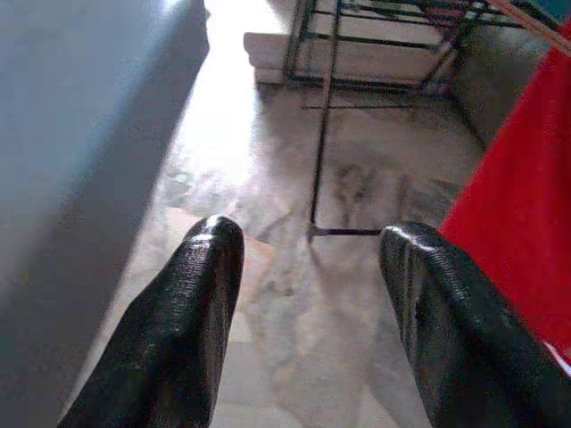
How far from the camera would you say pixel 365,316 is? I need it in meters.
0.856 m

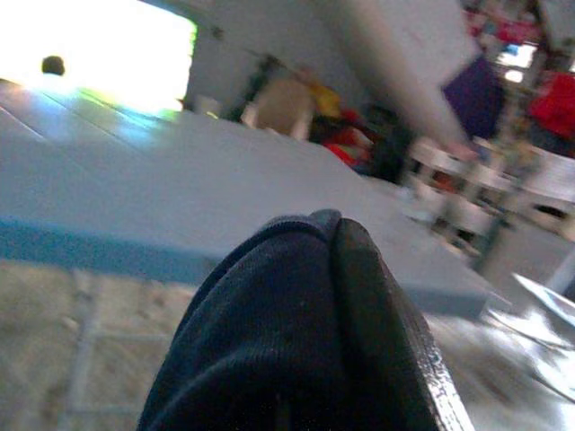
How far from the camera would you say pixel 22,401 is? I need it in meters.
0.872 m

